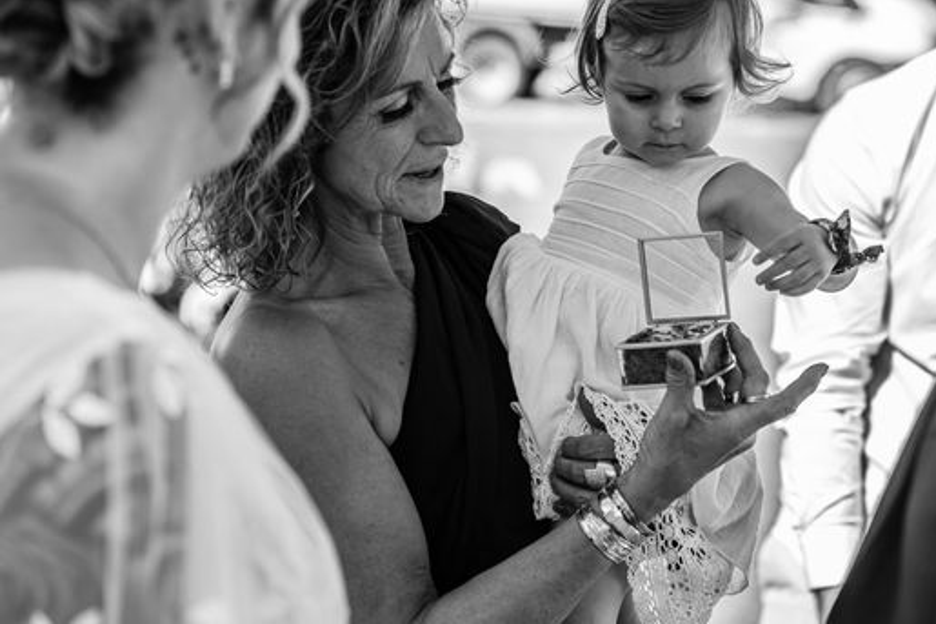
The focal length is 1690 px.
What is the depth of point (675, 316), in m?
2.699
